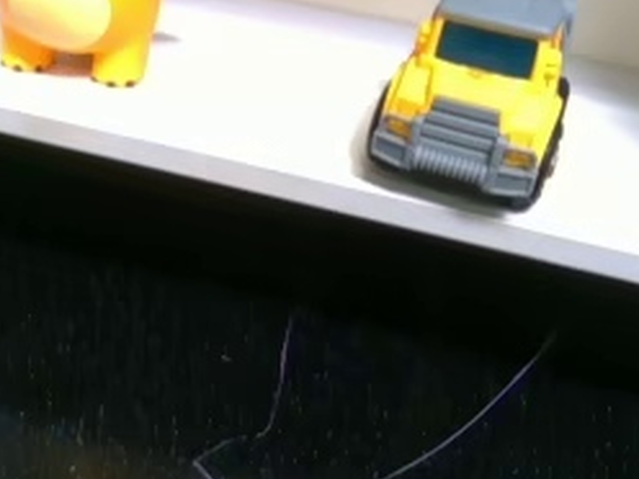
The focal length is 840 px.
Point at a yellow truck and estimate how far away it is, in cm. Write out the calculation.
Position in the image: (472, 104)
Edge pixels: (416, 47), (568, 97)
Apparent size = √((568 − 416)² + (97 − 47)²) = 160 px
True size ≈ 5.4 cm
Depth = focal length × true size / apparent size = 840 × 5.4 / 160 = 28.4 cm
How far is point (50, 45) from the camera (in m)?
0.331
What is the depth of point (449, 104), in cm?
27.4
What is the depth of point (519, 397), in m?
0.347
